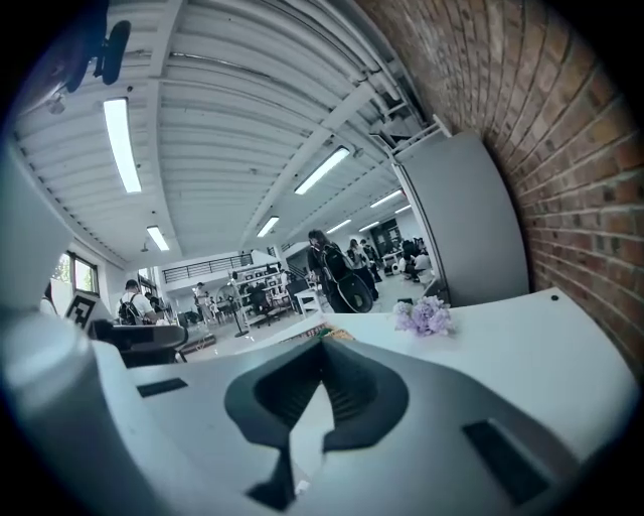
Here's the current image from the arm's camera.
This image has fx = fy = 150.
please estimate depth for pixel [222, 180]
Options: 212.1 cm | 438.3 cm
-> 212.1 cm
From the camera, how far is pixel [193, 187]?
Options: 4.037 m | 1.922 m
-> 1.922 m
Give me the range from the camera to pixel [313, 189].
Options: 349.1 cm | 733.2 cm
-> 349.1 cm
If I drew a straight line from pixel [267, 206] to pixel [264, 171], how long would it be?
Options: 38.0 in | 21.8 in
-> 38.0 in
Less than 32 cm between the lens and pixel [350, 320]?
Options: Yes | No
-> No
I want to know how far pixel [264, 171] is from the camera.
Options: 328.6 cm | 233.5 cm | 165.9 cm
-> 233.5 cm
